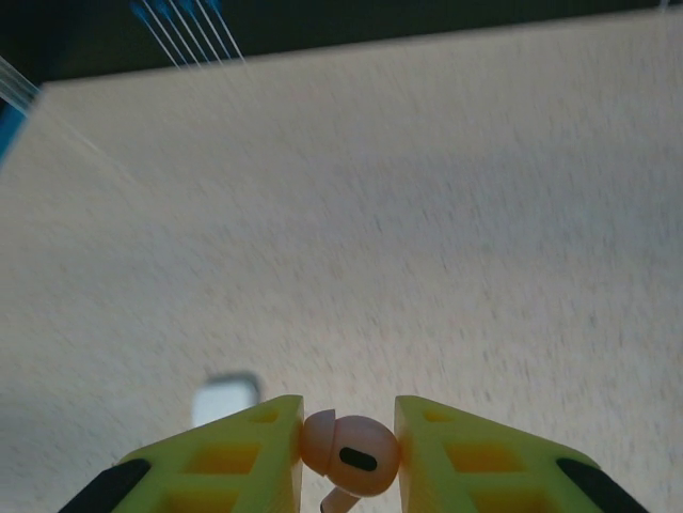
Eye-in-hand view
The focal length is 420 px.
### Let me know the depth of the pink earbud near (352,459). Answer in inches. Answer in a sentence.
The pink earbud near (352,459) lies at roughly 3.2 in from the camera.

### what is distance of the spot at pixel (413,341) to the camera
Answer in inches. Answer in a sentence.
The spot at pixel (413,341) has a depth from the camera of 14.1 in.

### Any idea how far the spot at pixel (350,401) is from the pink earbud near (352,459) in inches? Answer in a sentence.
Going straight from the spot at pixel (350,401) to the pink earbud near (352,459) covers 11.0 in.

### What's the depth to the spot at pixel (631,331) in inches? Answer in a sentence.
In camera coordinates, the spot at pixel (631,331) has a depth of 12.5 in.

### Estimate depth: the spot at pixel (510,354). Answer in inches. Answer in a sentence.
The distance from the camera to the spot at pixel (510,354) is 13.1 in.

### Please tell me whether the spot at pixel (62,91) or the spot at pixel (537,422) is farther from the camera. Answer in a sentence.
From the camera's viewpoint, the farther of the spot at pixel (62,91) and the spot at pixel (537,422) is the spot at pixel (62,91).

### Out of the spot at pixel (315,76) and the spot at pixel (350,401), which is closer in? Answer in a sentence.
Of the spot at pixel (315,76) and the spot at pixel (350,401), nearest the camera position is the spot at pixel (350,401).

